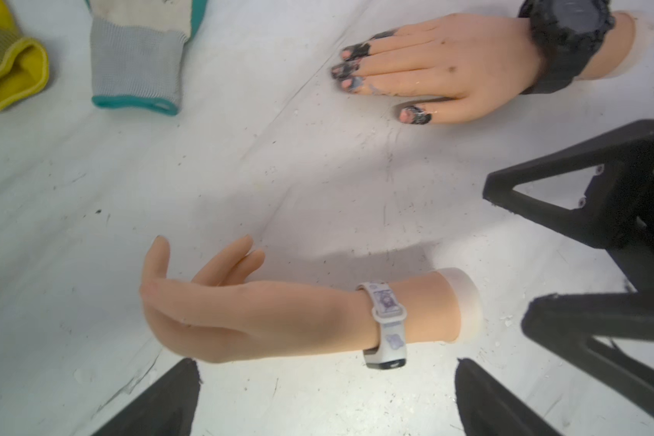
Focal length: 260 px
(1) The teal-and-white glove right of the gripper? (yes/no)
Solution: no
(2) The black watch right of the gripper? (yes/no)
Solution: yes
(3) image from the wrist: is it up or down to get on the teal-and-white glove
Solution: up
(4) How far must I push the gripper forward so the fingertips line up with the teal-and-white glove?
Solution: 21.1 cm
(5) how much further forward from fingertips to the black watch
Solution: 16.6 cm
